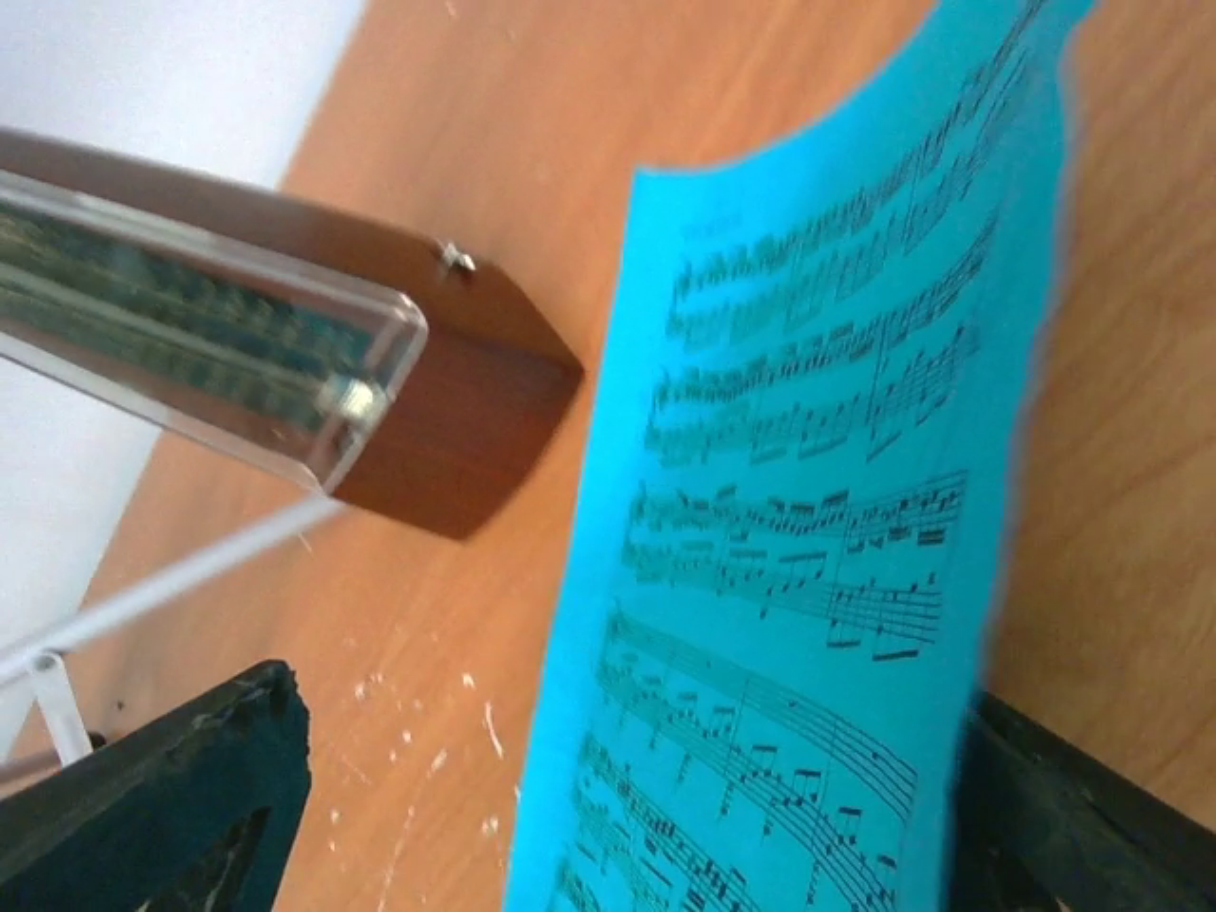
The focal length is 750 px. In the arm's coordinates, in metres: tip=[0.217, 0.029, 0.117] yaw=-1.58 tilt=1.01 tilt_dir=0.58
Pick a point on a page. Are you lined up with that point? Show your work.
Page: pixel (798, 570)
Spot straight below the gripper: (937, 690)
Gap right in the image ≈ -0.020 m
Gap up in the image ≈ 0.029 m
Image right, in the arm's axes = (cos(yaw), sin(yaw)) = (cos(-1.58), sin(-1.58)) = (-0.009, -1.000)
Image up, in the arm's axes = (-sin(yaw), cos(yaw)) = (1.000, -0.009)
Move = gap right * image right + gap up * image up = -0.020 * (-0.009, -1.000) + 0.029 * (1.000, -0.009) = (0.029, 0.020) m
New position = tip + move = (0.217, 0.029) + (0.029, 0.020) = (0.246, 0.049) m
Length of the move = sqrt(0.029^2 + 0.020^2) = 0.035 m
Lined up (within 0.02 m)? 0.035 >= 0.02, so no
